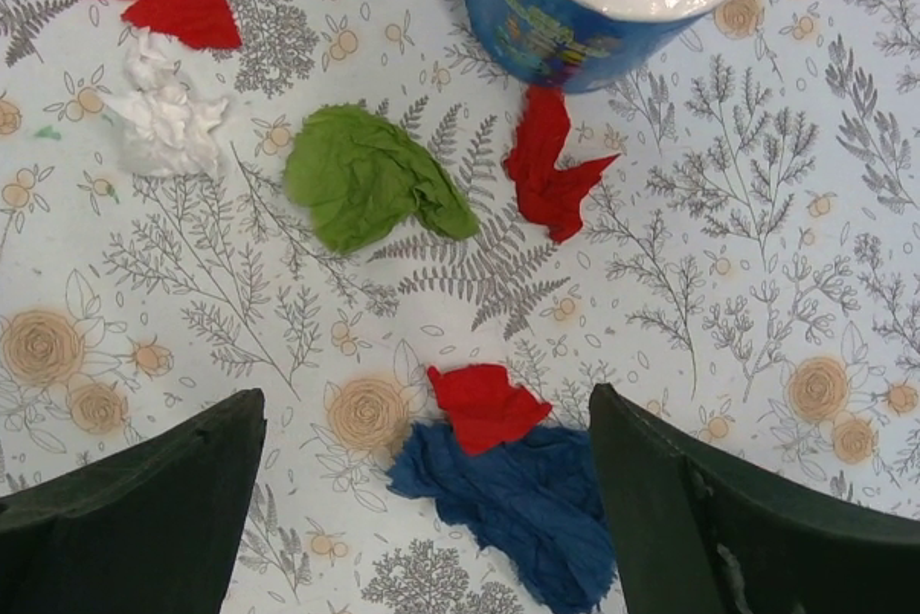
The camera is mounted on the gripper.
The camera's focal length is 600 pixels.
If something were placed exactly halfway between the red scrap near (182, 2) and the green scrap near (359, 170), would it appear to the right of the red scrap near (182, 2)?

yes

Suppose the green scrap near (359, 170) stays put and the red scrap near (182, 2) gets nudged toward it. Seen from the camera, does the red scrap near (182, 2) slide right or left?

right

